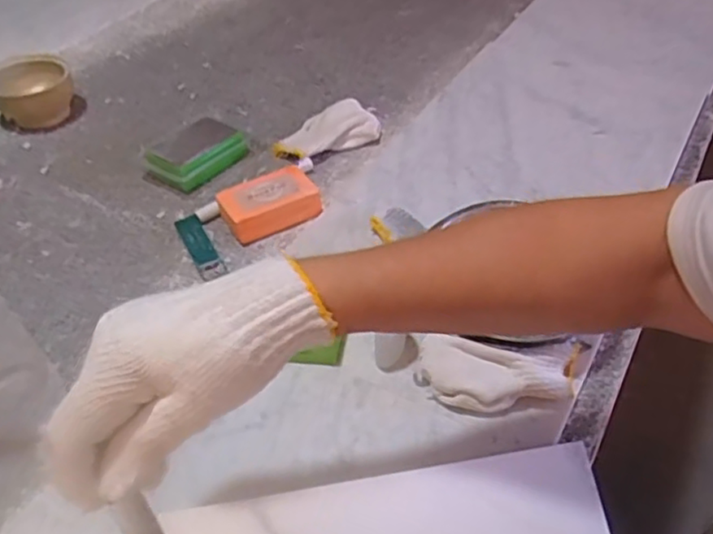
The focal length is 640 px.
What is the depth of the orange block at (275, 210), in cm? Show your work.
Edge pixels: (226, 222), (317, 186)
True span ~ 10.0 cm
Apparent span = sqrt((317 - 226)**2 + (222 - 186)**2) = 98 px
Depth = focal length * true span / apparent span = 640 * 10.0 / 98 = 65.3 cm
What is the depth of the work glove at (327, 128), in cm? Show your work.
Edge pixels: (274, 146), (380, 122)
True span ~ 12.7 cm
Apparent span = sqrt((380 - 274)**2 + (146 - 122)**2) = 109 px
Depth = focal length * true span / apparent span = 640 * 12.7 / 109 = 74.6 cm
